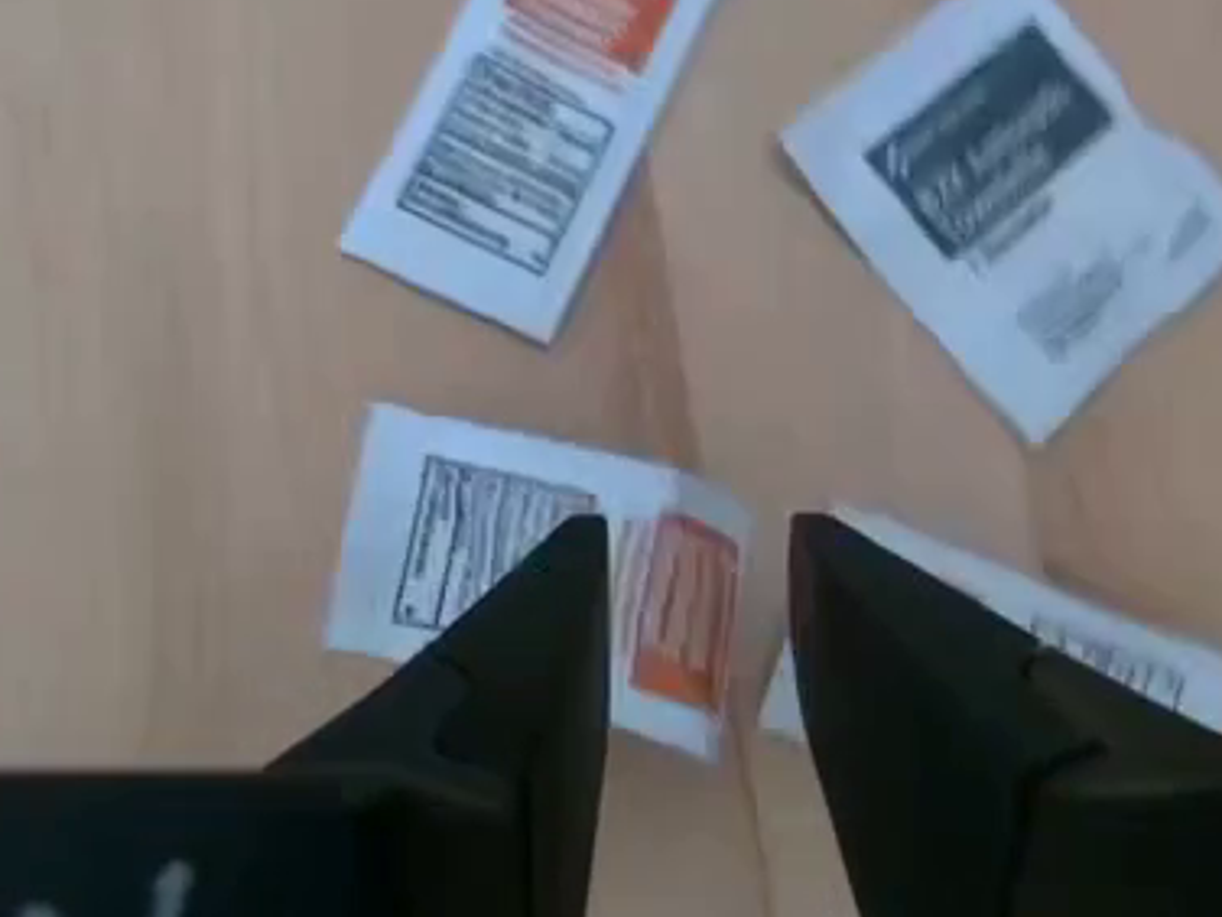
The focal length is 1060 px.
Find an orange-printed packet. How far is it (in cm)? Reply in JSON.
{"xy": [505, 177], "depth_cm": 14.4}
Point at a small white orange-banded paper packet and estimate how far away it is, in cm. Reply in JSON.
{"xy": [466, 489], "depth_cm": 13.8}
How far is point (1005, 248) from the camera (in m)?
0.151
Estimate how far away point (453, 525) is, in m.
0.137
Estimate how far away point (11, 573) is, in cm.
13.0
